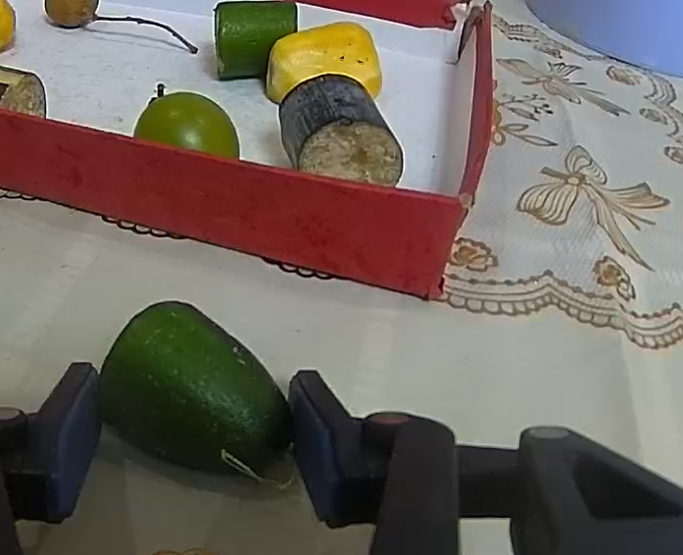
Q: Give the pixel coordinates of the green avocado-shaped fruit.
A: (193,401)
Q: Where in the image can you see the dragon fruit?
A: I can't tell, because I don't see any dragon fruit.
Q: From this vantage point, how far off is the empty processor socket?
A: This photo doesn't show any empty processor socket.
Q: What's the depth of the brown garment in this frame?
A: I can't see the brown garment here.
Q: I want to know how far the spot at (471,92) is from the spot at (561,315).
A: approx. 10.6 cm
